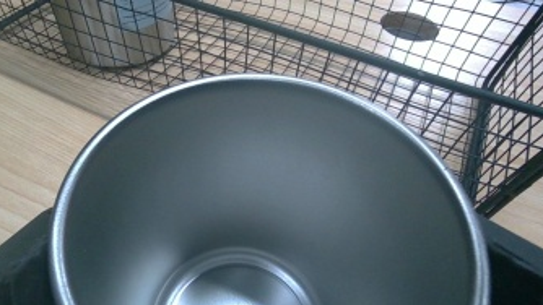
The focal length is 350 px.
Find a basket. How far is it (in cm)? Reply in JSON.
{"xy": [456, 60], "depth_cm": 27.8}
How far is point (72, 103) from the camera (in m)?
0.244
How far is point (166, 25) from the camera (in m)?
0.259
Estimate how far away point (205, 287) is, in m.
0.113
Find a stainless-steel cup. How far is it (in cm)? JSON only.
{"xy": [269, 252], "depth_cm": 11.6}
